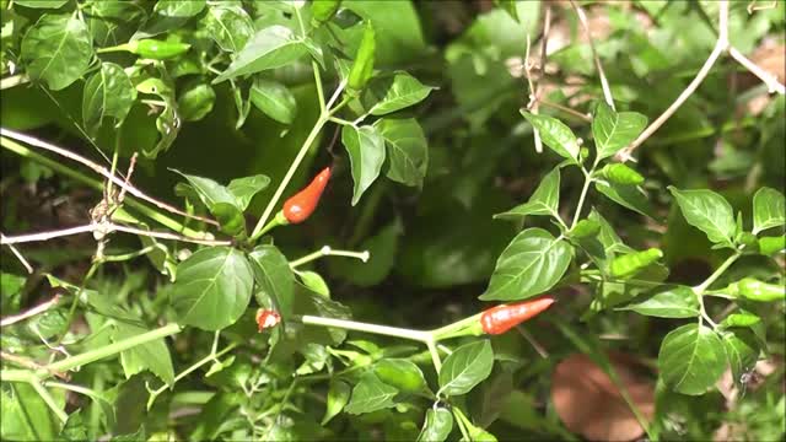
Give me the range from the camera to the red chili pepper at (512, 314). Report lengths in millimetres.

491 mm

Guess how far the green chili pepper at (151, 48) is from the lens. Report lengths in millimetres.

502 mm

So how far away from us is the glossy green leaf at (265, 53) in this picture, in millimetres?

492 mm

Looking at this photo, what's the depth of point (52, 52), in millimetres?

502 mm

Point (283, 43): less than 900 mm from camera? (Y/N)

Y

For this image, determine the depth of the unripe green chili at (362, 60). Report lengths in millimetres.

482 mm

